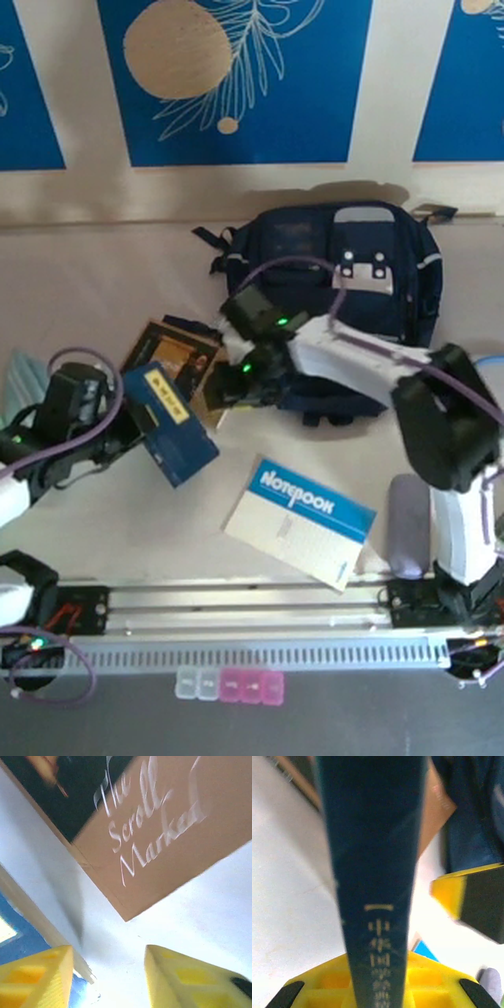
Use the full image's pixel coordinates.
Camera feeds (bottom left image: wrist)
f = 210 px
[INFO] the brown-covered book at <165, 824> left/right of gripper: right
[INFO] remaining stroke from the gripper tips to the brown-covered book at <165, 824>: 3.7 cm
